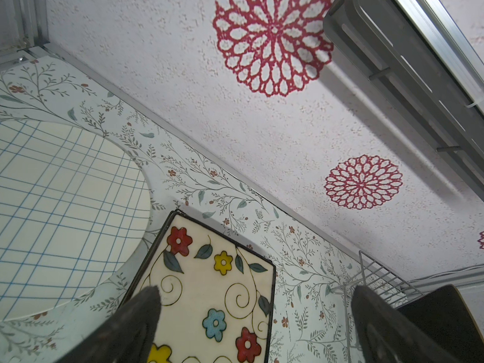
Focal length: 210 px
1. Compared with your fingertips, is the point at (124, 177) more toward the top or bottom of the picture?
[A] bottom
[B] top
B
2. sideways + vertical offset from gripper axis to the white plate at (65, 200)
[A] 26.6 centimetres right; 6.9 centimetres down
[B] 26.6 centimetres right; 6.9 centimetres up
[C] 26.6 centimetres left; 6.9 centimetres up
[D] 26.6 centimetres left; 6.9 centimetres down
D
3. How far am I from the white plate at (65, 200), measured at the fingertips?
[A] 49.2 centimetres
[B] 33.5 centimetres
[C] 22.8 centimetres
B
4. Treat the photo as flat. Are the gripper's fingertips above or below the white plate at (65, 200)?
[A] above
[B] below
B
